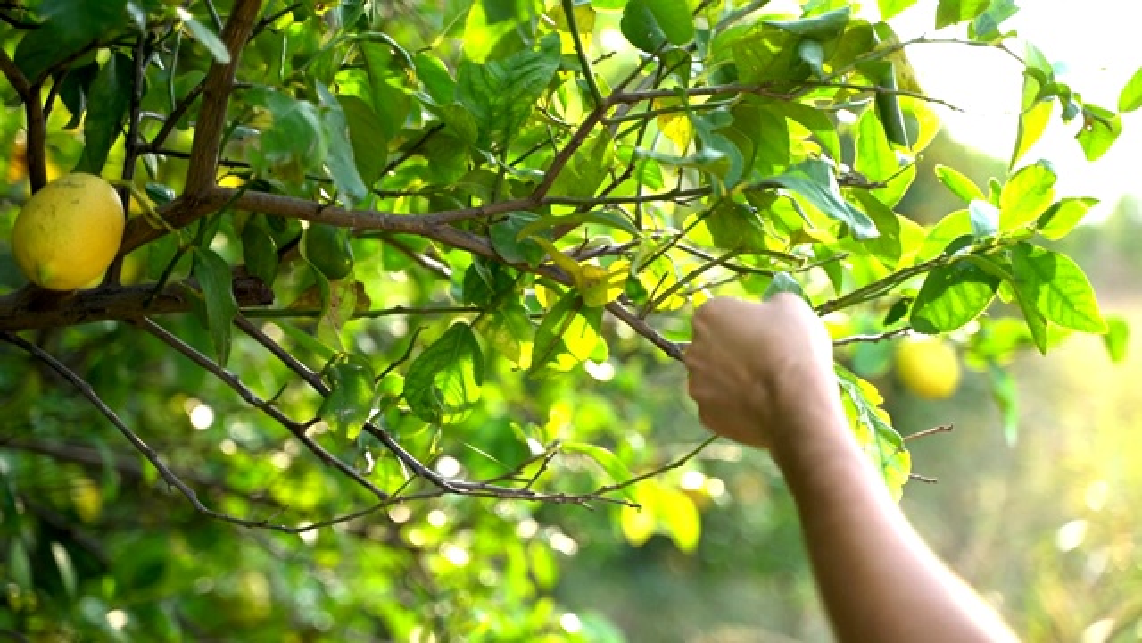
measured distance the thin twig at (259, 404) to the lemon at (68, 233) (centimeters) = 21
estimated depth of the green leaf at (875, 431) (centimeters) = 122
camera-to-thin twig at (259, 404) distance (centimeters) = 135
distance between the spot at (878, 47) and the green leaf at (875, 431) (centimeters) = 22
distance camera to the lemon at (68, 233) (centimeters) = 119
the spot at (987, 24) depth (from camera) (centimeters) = 119
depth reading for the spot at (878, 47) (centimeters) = 117
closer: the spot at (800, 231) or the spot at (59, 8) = spot at (59, 8)
